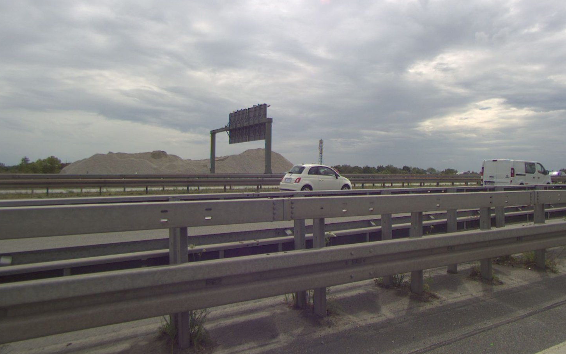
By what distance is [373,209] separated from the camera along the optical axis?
3816mm

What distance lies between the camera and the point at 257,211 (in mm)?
3183

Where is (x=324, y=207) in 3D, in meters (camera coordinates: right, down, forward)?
(0.38, 0.26, 3.53)

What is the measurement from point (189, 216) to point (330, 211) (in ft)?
4.30

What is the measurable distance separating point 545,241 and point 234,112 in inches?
1901

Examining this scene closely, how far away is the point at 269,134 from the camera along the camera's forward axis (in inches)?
1726

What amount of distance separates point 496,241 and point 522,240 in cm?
48

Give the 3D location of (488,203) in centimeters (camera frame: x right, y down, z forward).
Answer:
(257, 31, 480)

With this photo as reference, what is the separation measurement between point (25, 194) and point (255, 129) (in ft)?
106

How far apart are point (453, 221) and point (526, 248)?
1125 millimetres

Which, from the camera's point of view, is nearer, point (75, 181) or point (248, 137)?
point (75, 181)

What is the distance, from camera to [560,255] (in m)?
6.62

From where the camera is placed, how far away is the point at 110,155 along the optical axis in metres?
77.1

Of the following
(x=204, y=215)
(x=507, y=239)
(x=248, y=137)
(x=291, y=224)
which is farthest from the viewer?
(x=248, y=137)

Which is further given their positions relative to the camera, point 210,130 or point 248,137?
point 210,130

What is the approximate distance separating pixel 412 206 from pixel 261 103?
42511 mm

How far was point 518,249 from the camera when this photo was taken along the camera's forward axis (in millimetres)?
4757

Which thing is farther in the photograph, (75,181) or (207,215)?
(75,181)

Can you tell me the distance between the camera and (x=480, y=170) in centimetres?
2070

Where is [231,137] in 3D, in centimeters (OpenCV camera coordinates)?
(-699, -525, 5212)

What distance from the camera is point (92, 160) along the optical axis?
74.6 m

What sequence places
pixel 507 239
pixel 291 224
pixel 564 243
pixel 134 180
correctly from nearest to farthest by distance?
pixel 291 224 → pixel 507 239 → pixel 564 243 → pixel 134 180

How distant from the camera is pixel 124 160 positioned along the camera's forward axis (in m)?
76.4
